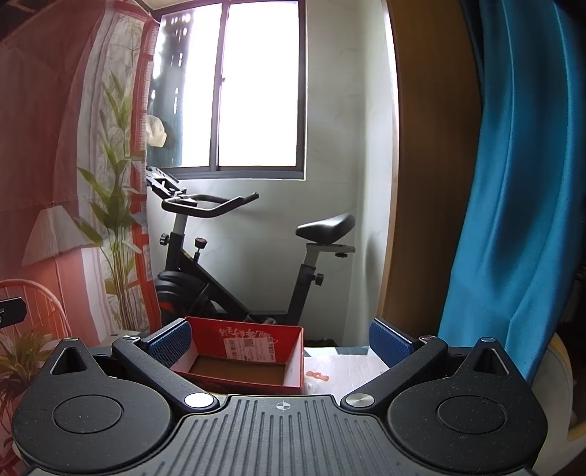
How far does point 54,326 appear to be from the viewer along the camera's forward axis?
1.653 feet

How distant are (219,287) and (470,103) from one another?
122.0 centimetres

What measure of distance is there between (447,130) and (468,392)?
85.3 cm

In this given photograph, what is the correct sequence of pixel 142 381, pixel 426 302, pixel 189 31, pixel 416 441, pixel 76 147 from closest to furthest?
1. pixel 416 441
2. pixel 142 381
3. pixel 76 147
4. pixel 426 302
5. pixel 189 31

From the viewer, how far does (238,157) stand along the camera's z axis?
1.47 meters

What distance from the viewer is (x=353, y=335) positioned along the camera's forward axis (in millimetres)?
1291

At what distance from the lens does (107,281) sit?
759mm

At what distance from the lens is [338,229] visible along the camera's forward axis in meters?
1.00

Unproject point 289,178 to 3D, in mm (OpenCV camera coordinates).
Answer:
(43, -416, 1425)

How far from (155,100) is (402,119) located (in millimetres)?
1489

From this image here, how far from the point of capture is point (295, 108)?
1.38 m

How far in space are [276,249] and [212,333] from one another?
2.578ft

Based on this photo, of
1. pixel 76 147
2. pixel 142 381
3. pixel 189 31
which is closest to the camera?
pixel 142 381

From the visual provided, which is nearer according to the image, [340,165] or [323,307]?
[340,165]

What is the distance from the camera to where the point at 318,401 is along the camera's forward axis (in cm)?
6.3

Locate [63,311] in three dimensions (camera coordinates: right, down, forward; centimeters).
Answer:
(-58.0, 14.8, 54.6)

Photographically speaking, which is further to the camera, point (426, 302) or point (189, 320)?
point (426, 302)

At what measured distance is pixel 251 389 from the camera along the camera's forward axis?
0.45 m

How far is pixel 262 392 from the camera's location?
453 millimetres

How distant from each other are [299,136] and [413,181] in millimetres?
874

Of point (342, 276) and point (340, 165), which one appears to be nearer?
point (340, 165)

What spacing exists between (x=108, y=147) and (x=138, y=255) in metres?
0.43

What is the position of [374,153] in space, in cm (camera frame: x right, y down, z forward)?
(37.3, -41.1, 100.1)
